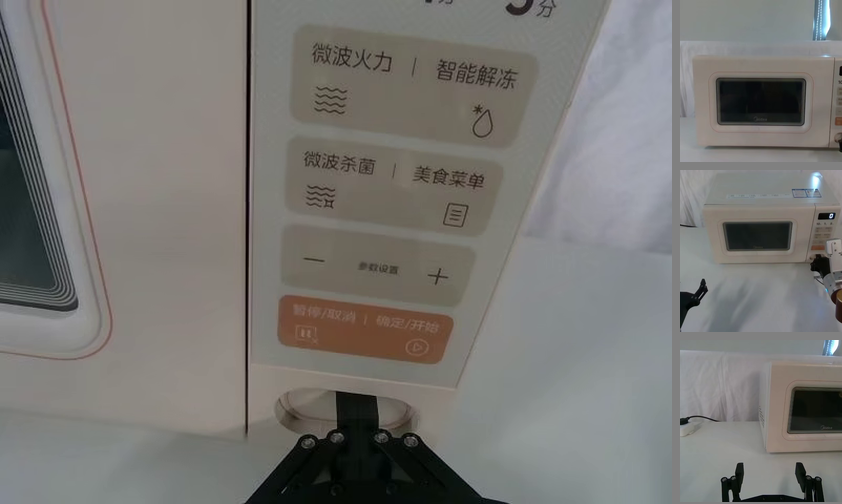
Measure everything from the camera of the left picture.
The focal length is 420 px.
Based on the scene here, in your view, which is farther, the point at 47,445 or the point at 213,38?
the point at 47,445

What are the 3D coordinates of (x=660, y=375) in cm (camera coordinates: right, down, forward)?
(21.3, 7.9, 26.8)

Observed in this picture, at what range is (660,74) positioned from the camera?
1.294 feet

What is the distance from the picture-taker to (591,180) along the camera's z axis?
45.1 centimetres

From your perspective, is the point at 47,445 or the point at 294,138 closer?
the point at 294,138

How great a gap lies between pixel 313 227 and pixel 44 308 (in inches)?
4.31

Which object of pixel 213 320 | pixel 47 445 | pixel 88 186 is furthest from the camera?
pixel 47 445

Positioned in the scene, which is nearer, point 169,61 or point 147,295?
point 169,61

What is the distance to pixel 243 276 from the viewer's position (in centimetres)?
13.3

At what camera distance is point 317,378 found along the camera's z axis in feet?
0.507

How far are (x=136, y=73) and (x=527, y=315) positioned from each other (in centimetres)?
29.2

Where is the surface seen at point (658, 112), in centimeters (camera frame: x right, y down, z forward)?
(32.7, -14.3, 41.3)

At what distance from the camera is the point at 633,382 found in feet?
0.852

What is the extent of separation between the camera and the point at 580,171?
446mm

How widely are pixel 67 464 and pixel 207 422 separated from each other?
0.063m

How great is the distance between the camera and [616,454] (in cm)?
21.4

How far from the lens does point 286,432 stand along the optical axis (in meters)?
0.174

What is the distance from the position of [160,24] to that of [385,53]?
0.053 metres

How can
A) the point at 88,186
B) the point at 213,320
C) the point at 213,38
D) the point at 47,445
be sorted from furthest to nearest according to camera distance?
1. the point at 47,445
2. the point at 213,320
3. the point at 88,186
4. the point at 213,38

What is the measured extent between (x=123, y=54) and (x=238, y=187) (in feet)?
0.139

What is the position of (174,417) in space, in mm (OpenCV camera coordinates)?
(-68, 70, 176)

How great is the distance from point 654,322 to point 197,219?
352 millimetres

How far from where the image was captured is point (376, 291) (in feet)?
0.433
